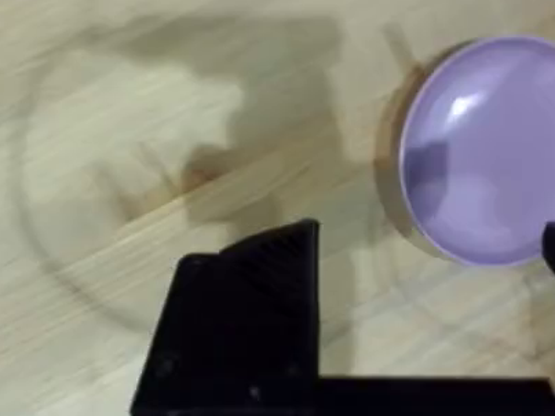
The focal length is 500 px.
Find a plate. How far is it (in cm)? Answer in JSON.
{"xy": [504, 149], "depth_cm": 39.9}
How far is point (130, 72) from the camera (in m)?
0.33
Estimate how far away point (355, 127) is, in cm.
36.9
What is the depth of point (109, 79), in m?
0.33
